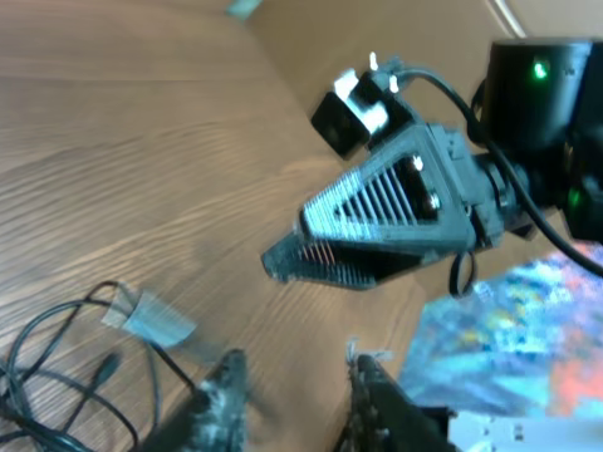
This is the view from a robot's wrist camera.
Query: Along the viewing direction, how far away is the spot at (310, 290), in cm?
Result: 65.8cm.
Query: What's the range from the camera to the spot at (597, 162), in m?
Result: 0.239m.
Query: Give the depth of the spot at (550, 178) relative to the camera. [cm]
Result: 26.2cm.
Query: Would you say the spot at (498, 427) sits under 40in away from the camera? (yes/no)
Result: Yes.
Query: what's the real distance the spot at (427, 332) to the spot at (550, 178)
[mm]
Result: 845mm.
